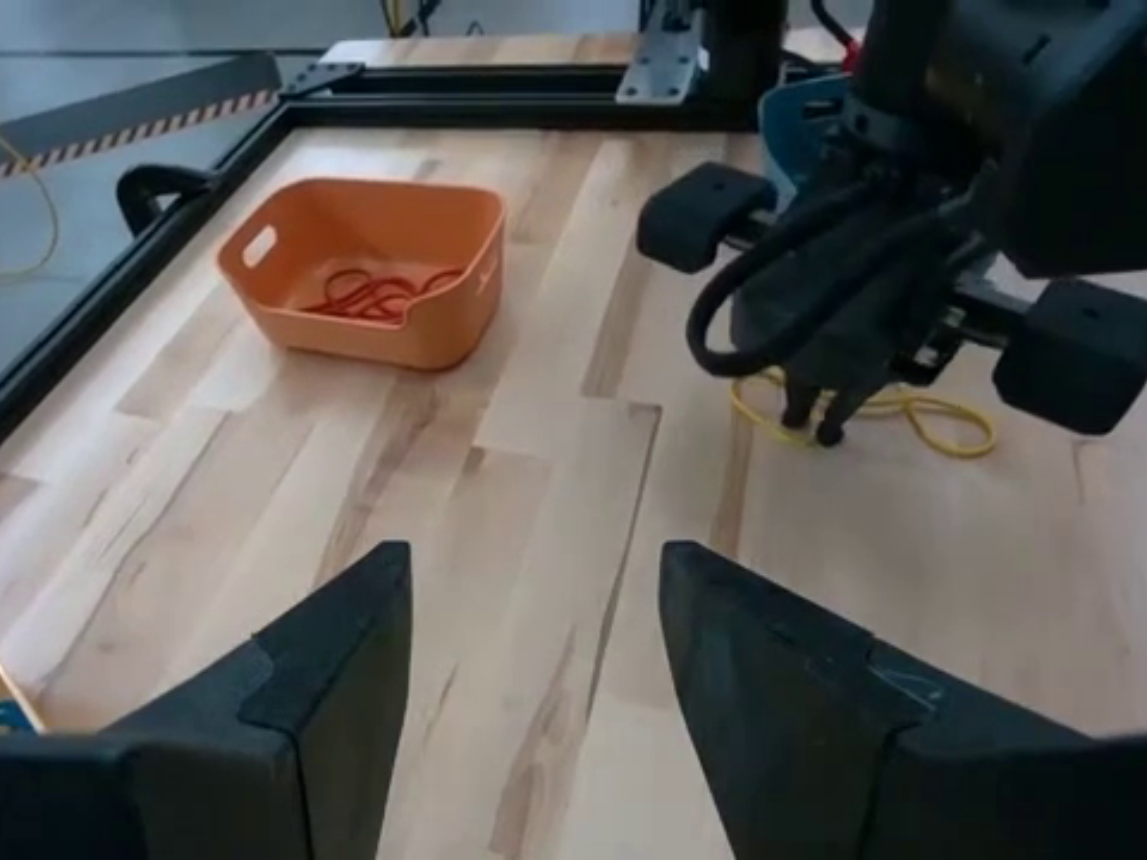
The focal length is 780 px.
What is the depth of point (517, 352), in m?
0.43
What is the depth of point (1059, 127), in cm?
17.1
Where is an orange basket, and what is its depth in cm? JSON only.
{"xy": [362, 259], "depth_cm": 50.1}
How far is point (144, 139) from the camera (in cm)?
281.3
